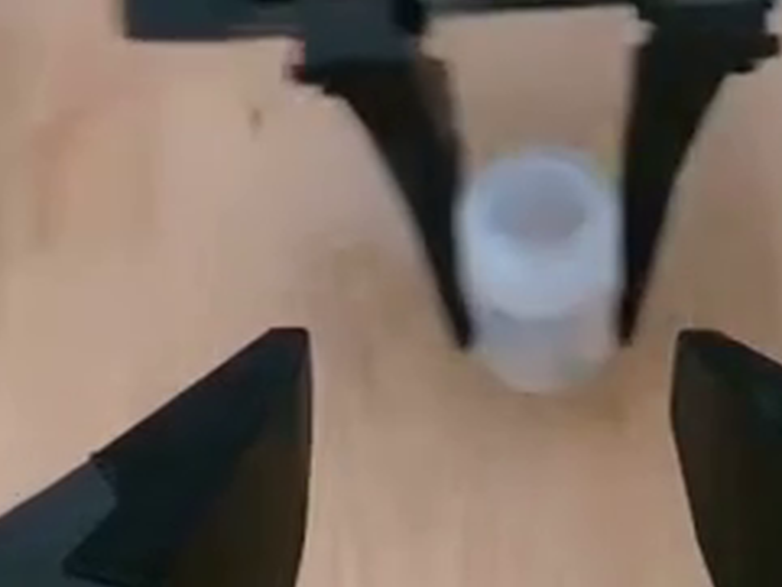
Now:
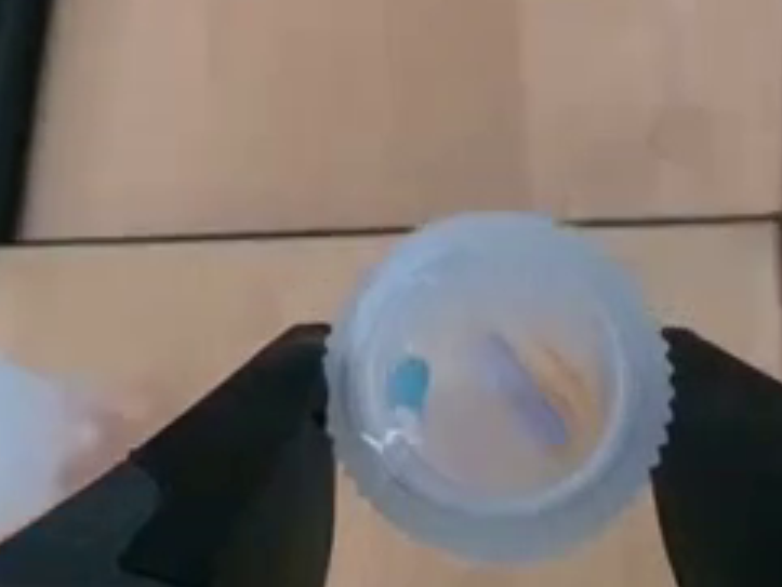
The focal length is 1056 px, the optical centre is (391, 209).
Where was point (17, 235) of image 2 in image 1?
out of view
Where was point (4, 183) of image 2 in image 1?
out of view
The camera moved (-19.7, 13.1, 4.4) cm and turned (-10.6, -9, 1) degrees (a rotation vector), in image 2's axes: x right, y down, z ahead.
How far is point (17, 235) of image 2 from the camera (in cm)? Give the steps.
In image 1: out of view, so can't triangulate
Depth ≈ 32.6 cm
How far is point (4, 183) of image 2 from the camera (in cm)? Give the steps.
In image 1: out of view, so can't triangulate
Depth ≈ 32.3 cm
